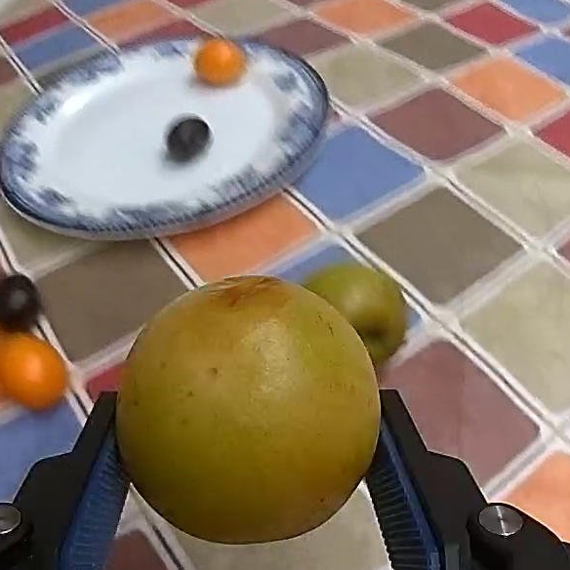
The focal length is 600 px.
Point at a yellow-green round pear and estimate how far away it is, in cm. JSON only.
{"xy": [248, 407], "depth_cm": 8.6}
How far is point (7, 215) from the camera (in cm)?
34.7
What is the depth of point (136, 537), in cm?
20.8
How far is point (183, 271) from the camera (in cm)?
30.0
